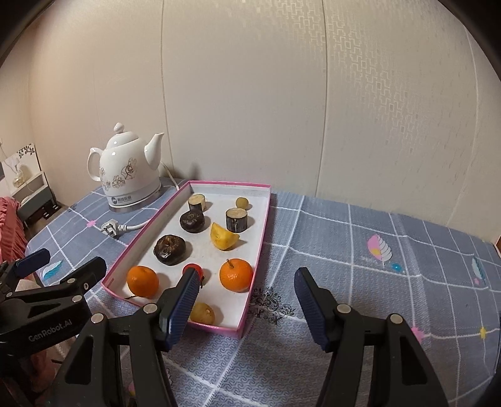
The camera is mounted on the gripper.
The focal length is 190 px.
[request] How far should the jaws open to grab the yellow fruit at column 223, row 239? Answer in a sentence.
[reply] To grasp the yellow fruit at column 223, row 239, the gripper must open about 3.9 centimetres.
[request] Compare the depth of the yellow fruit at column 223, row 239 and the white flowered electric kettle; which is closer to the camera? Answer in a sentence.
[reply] Of the yellow fruit at column 223, row 239 and the white flowered electric kettle, the camera is closer to the yellow fruit.
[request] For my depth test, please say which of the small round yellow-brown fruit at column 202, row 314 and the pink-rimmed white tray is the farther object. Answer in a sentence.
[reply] Of the small round yellow-brown fruit at column 202, row 314 and the pink-rimmed white tray, the more distant from the viewpoint is the pink-rimmed white tray.
